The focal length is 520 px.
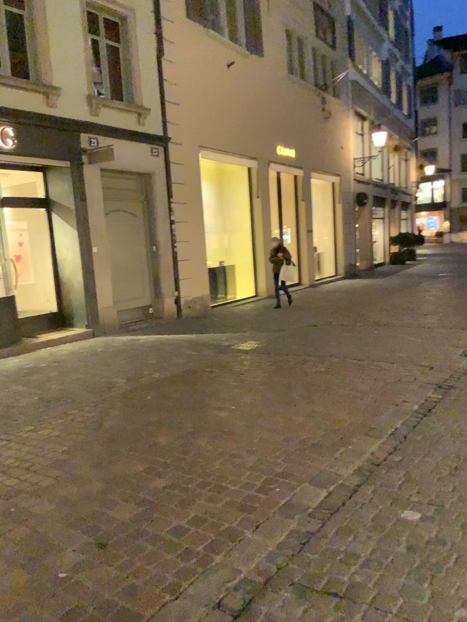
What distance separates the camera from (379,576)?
2070 mm

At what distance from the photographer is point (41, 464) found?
11.2 ft

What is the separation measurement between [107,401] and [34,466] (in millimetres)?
1382

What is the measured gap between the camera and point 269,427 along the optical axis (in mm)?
3859

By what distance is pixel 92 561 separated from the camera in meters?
2.29

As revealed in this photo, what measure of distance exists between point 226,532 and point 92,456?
4.45 feet

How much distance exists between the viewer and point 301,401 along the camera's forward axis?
14.7 ft

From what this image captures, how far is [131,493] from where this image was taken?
9.55 feet

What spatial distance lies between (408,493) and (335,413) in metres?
1.39

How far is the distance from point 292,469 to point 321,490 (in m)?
0.33

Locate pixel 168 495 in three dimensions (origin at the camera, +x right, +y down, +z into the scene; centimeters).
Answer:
(-36, 106, 286)

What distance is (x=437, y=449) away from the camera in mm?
3316

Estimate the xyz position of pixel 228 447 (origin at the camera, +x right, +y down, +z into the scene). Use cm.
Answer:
(-3, 98, 352)

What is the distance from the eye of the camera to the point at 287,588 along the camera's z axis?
6.72 ft

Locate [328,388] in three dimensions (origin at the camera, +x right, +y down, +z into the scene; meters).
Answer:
(0.90, 0.79, 4.81)

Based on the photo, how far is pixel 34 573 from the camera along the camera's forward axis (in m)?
2.22
